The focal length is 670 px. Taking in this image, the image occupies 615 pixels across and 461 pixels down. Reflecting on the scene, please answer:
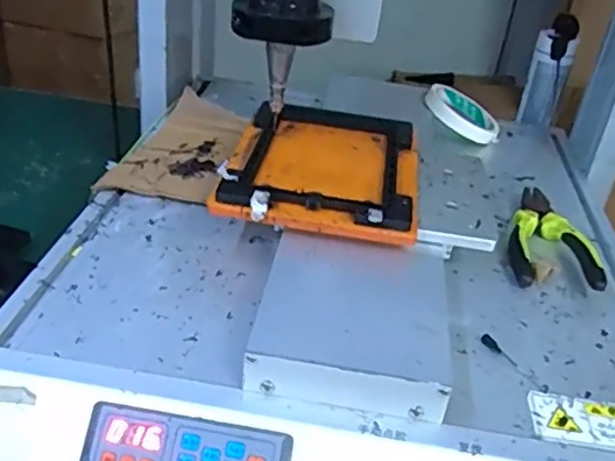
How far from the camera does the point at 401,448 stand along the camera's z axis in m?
0.380

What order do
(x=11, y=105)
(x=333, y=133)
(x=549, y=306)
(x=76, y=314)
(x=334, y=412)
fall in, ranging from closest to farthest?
(x=334, y=412) < (x=76, y=314) < (x=549, y=306) < (x=333, y=133) < (x=11, y=105)

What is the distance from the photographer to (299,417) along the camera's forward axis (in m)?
0.388

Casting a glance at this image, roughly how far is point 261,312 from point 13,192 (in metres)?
0.532

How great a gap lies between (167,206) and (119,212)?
3.9cm

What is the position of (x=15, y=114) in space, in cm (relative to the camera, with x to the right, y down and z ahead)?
(-42.2, -16.7, 96.6)

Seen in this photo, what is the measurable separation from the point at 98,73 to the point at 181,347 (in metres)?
1.829

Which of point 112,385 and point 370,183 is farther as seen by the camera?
point 370,183

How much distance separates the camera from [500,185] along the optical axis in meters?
0.668

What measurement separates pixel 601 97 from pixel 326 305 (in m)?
0.446

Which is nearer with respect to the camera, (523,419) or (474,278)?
(523,419)

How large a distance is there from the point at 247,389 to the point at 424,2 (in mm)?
2017

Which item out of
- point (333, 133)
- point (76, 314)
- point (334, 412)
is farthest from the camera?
point (333, 133)

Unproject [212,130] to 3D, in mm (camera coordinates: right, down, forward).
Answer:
(-97, -101, 680)

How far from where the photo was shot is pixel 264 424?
1.265 feet

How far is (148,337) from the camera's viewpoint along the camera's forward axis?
433mm

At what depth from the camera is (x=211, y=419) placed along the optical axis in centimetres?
38.8

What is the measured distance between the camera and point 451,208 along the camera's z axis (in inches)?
20.97

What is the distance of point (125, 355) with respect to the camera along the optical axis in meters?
0.417

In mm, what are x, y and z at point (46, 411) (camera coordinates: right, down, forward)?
(-152, 105, 389)

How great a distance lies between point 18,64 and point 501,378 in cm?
201.0

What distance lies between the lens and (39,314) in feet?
1.447

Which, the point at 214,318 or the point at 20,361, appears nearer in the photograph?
the point at 20,361
